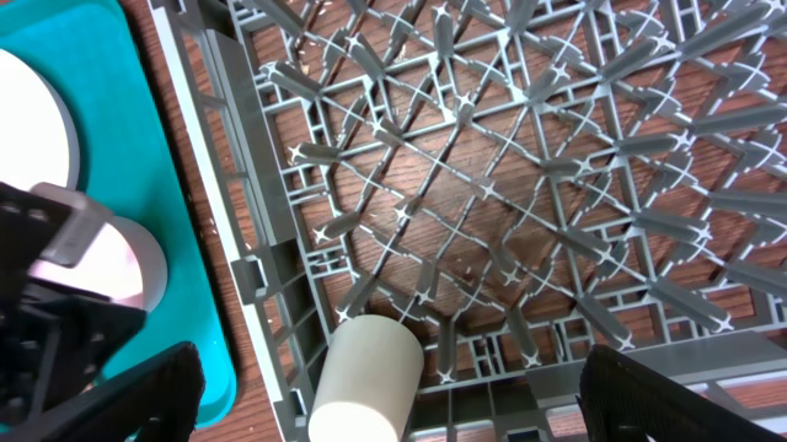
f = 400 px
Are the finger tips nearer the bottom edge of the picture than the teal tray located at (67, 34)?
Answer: yes
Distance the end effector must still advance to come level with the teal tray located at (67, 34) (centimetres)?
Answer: 32.2
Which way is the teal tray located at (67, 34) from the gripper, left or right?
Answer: left
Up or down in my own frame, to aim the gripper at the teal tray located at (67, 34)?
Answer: up
